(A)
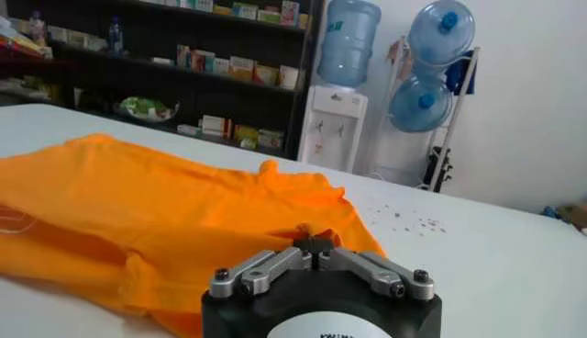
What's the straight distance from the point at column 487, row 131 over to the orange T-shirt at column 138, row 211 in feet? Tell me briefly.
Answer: Somewhere around 6.4ft.
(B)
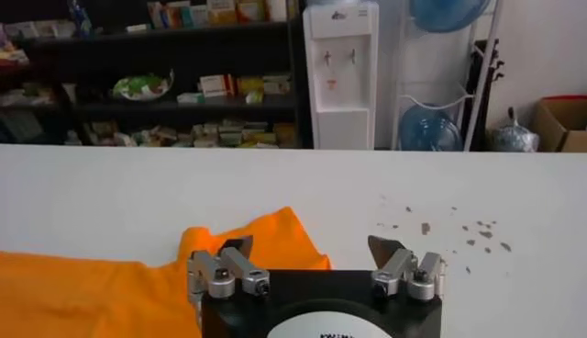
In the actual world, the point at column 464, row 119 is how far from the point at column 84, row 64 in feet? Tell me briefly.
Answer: Around 7.6ft.
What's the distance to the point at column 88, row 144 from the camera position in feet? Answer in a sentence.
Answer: I'd say 6.1ft.
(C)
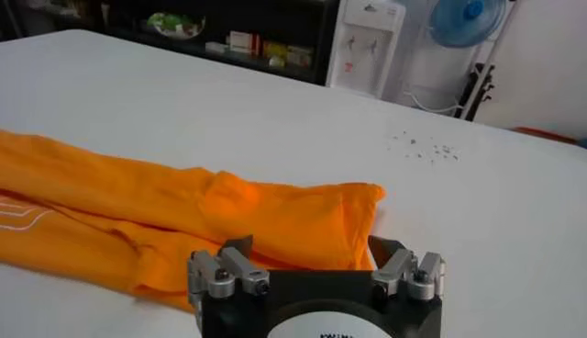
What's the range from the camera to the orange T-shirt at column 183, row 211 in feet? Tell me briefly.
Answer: Roughly 1.0ft.
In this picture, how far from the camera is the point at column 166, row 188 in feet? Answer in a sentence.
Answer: It's roughly 1.1ft from the lens.
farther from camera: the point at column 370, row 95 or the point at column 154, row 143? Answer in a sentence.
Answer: I'd go with the point at column 370, row 95.
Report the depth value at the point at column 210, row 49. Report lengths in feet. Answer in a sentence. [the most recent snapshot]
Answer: It's 6.0ft away.
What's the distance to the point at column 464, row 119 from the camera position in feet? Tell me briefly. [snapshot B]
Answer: 4.8ft.
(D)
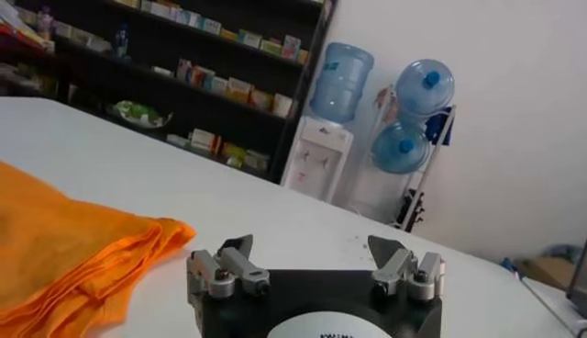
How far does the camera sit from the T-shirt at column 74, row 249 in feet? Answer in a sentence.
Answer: I'd say 0.9ft.
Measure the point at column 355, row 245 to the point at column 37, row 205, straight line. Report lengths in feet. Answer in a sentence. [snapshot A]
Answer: The distance is about 1.2ft.
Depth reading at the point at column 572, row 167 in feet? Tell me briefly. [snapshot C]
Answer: 1.7ft, roughly.
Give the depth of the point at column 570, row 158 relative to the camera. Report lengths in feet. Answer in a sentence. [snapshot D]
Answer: The depth is 5.8ft.
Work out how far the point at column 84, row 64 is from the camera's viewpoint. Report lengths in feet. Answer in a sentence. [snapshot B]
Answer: I'd estimate 6.4ft.
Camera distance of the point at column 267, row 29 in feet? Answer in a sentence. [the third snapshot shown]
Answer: The depth is 6.2ft.
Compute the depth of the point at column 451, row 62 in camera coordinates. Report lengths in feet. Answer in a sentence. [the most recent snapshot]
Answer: I'd say 5.7ft.
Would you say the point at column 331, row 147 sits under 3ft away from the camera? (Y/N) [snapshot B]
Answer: N
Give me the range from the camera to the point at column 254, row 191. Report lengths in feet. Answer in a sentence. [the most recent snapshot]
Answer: Its depth is about 2.1ft.
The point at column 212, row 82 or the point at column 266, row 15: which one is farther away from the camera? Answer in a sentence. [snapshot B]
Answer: I'd go with the point at column 212, row 82.
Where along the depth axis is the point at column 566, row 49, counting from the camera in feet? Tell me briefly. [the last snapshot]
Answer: Maybe 5.4ft.
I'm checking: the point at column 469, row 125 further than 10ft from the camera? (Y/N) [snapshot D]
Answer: N
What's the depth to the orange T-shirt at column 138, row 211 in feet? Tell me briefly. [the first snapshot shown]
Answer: 1.2ft or so.
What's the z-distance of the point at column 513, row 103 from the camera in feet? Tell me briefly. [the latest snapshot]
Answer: 5.7ft from the camera.
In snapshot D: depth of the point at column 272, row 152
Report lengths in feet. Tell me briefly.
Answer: Approximately 6.6ft.
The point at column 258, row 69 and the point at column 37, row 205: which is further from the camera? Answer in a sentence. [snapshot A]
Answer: The point at column 258, row 69, it's more distant.
